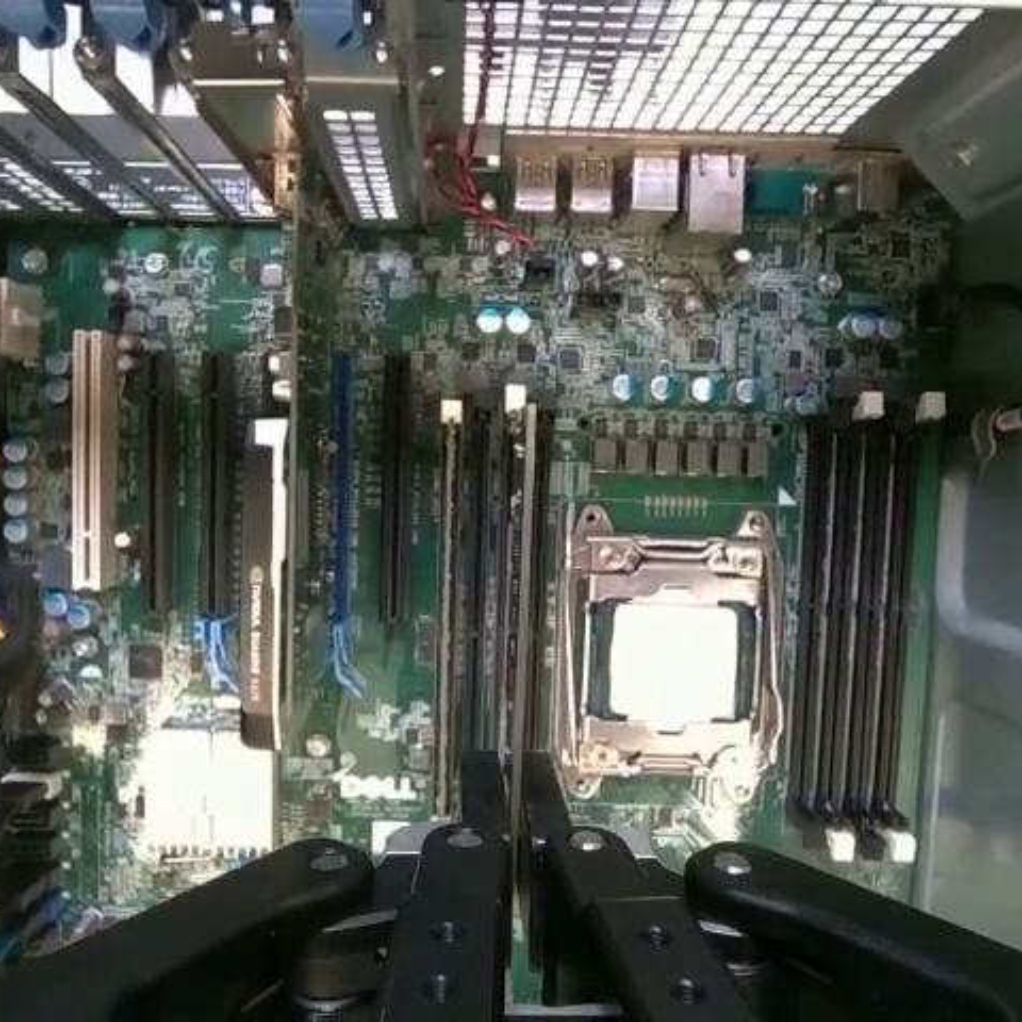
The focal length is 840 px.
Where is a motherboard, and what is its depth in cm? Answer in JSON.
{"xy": [371, 505], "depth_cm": 28.9}
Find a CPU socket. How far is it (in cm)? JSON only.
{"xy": [669, 627], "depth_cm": 28.4}
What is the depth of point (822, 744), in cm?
29.1
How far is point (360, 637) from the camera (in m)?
0.293
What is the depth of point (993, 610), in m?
0.263
